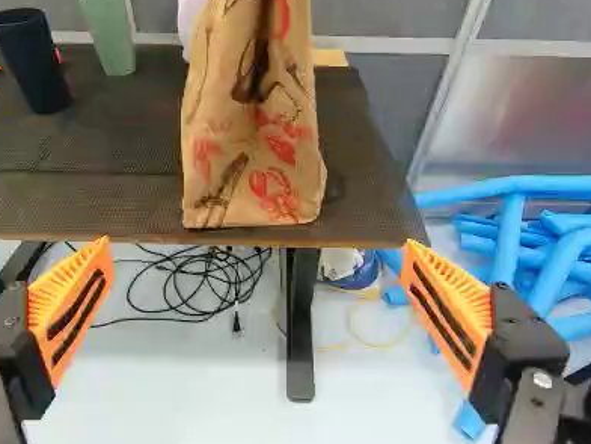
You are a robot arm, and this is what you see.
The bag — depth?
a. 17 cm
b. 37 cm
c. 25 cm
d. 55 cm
b

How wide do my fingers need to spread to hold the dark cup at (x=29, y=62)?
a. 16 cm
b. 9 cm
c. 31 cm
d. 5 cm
b

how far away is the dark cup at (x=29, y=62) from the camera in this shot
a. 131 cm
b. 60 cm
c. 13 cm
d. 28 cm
b

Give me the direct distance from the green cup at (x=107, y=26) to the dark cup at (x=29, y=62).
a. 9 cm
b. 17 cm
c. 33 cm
b

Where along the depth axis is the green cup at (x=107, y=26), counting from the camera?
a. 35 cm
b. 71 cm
b

